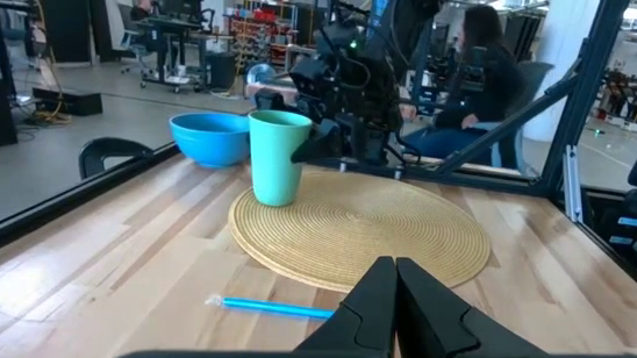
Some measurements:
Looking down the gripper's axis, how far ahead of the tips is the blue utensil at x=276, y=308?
about 20.5 cm
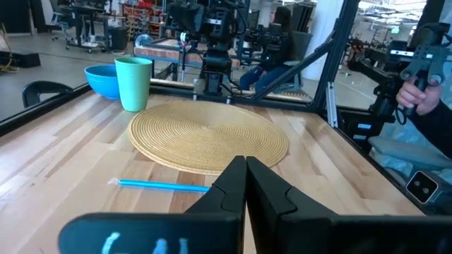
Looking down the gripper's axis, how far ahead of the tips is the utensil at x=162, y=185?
about 20.2 cm
